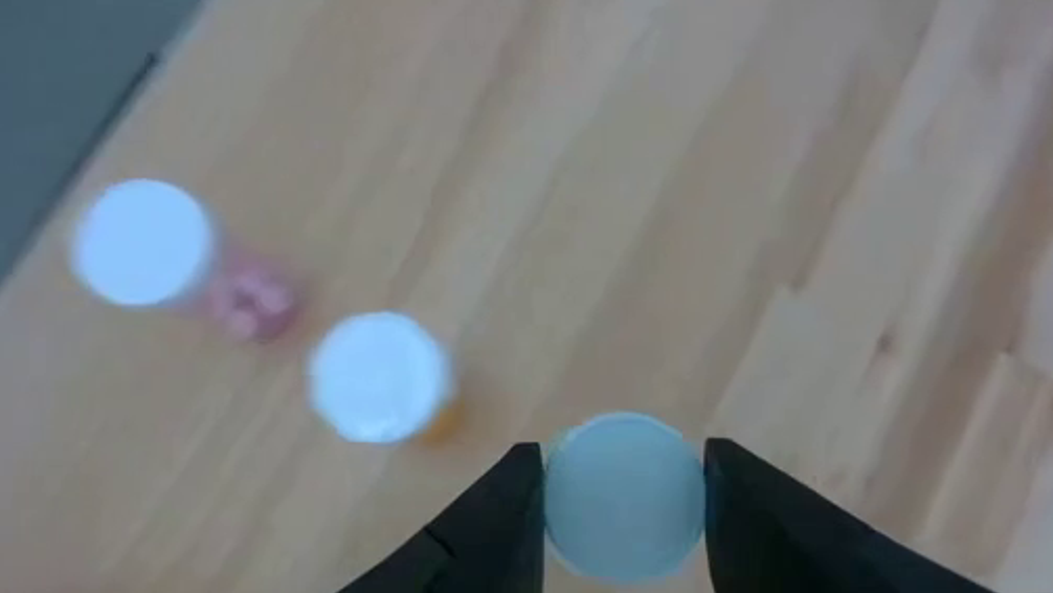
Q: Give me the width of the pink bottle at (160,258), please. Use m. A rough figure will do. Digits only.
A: 0.02
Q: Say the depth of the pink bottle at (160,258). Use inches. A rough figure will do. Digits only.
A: 5
